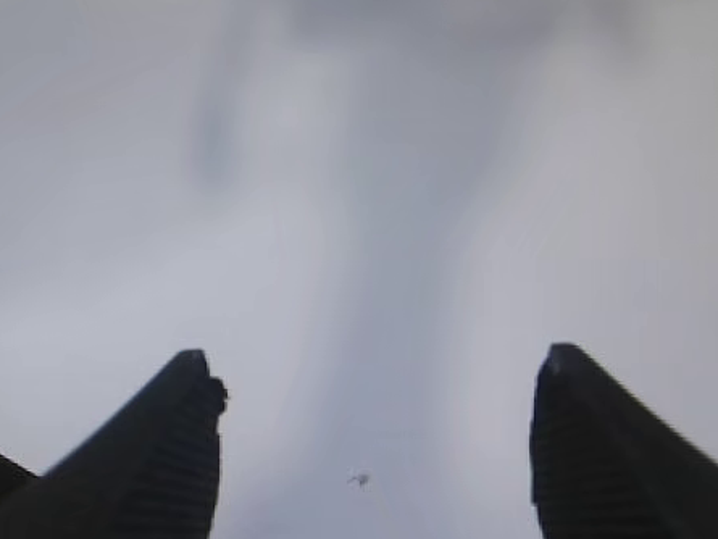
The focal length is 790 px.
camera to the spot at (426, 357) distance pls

344 millimeters, roughly.

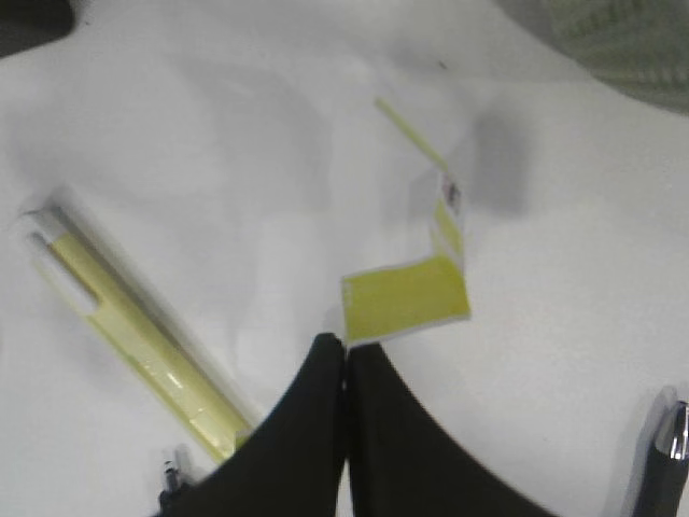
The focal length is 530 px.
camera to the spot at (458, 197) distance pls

159 millimeters, roughly.

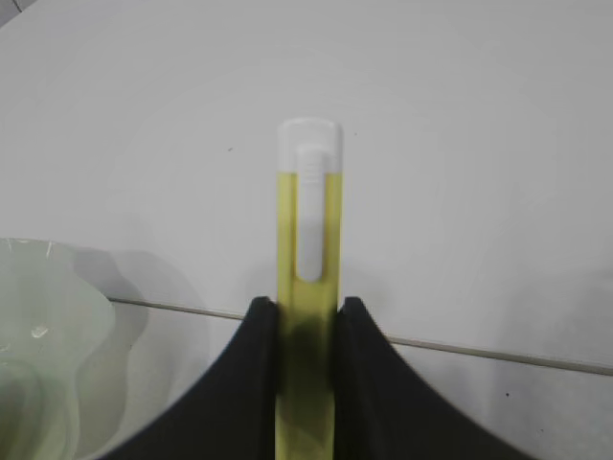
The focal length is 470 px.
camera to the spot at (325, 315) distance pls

106 millimeters, roughly.

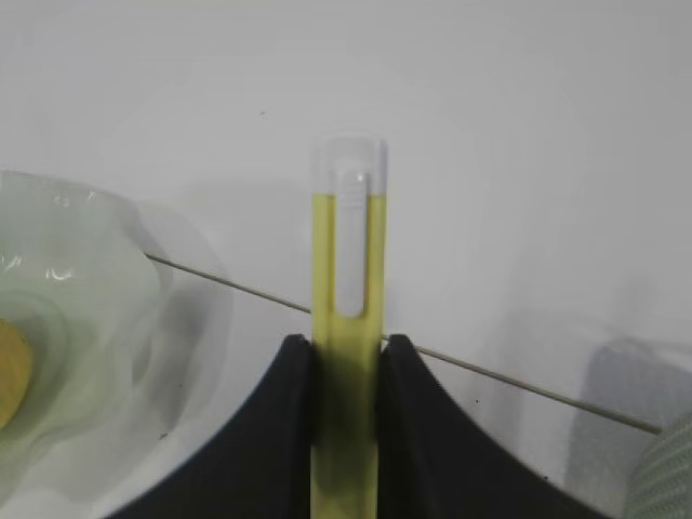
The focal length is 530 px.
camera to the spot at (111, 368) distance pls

323 millimeters, roughly.

